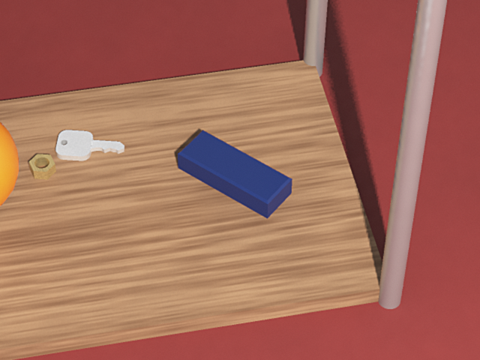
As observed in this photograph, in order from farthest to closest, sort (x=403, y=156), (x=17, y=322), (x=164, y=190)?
1. (x=164, y=190)
2. (x=17, y=322)
3. (x=403, y=156)

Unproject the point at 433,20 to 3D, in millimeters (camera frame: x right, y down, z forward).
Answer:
(82, -67, 617)

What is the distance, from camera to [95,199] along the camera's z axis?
2.638 ft

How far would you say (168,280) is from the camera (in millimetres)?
767

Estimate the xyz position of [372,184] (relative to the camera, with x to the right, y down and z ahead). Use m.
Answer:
(0.075, 0.002, 0.828)

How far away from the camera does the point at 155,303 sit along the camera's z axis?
0.757 meters

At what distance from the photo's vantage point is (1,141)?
2.518ft

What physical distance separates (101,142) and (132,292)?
0.107 meters

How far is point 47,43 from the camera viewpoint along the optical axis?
90.2 centimetres

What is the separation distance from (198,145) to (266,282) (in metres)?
0.093

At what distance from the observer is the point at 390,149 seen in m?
0.846

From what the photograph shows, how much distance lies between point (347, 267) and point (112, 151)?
152mm

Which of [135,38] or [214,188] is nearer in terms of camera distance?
[214,188]

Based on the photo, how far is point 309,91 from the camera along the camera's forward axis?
0.862m

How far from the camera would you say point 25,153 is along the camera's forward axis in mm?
826

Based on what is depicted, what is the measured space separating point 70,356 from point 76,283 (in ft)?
0.131

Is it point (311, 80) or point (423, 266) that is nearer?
point (423, 266)
